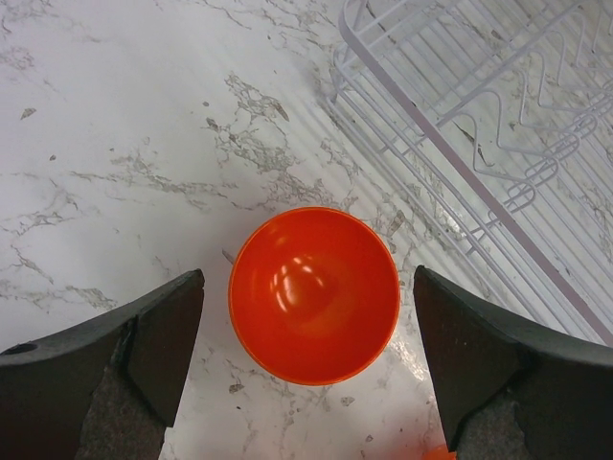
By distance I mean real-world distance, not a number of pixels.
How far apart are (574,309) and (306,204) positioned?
0.274 metres

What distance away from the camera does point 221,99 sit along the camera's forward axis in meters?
0.306

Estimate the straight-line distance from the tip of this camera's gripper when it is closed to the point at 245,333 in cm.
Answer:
10.0

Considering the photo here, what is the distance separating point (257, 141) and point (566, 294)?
31.6 centimetres

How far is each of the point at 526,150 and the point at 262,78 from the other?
0.262 m

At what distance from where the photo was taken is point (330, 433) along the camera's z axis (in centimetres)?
28.1

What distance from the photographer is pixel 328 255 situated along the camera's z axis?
0.273 m

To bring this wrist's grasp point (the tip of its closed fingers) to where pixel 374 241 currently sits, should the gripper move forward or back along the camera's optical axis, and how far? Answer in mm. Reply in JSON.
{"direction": "forward", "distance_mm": 106}

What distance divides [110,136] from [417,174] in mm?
252

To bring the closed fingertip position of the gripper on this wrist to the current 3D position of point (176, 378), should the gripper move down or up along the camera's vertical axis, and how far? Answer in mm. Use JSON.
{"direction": "down", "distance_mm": 28}

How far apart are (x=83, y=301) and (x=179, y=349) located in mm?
179

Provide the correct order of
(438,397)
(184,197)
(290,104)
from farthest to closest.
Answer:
1. (290,104)
2. (184,197)
3. (438,397)

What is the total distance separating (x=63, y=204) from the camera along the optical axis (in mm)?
265

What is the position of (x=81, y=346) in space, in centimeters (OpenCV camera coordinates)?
(-4.7, 2.3, 7.5)

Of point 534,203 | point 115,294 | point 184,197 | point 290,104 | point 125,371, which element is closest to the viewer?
point 125,371

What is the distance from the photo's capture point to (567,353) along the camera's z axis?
0.066 meters

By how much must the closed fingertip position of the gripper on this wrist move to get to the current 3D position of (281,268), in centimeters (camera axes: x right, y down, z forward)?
(-2.0, 0.8, 11.4)

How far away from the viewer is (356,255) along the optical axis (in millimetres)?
267

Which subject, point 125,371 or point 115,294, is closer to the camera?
point 125,371

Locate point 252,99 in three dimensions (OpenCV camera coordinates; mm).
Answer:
(-50, -110, 312)

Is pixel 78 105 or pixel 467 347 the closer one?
pixel 467 347

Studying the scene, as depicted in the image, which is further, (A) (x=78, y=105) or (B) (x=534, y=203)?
(B) (x=534, y=203)

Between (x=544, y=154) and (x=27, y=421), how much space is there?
434mm

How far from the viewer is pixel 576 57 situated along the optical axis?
40.4 cm

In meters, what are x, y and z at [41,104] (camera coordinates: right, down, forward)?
(-0.199, -0.093, 0.273)

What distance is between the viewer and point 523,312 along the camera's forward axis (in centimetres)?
33.8

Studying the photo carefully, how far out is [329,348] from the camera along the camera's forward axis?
0.253 metres
